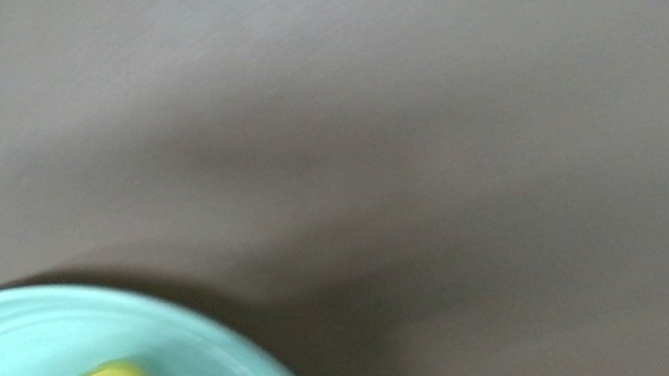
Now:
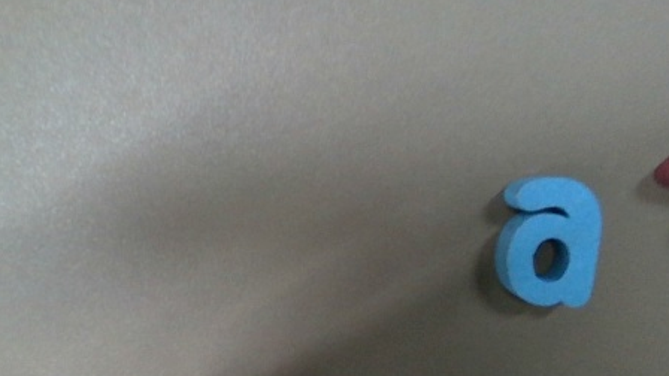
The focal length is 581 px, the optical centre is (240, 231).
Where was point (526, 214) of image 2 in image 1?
out of view
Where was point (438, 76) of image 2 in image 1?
out of view
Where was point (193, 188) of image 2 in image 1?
out of view
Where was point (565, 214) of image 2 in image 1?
out of view
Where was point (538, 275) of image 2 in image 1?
out of view
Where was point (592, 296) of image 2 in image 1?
out of view
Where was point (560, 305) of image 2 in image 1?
out of view
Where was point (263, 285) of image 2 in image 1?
out of view
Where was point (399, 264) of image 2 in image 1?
out of view
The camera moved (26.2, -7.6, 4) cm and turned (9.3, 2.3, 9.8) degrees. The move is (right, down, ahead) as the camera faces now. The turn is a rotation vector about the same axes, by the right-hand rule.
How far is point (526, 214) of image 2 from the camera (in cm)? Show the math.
Same point in image 1: out of view, so can't triangulate
Estimated depth ~ 15.2 cm
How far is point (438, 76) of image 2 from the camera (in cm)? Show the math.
Same point in image 1: out of view, so can't triangulate
Estimated depth ~ 15.0 cm
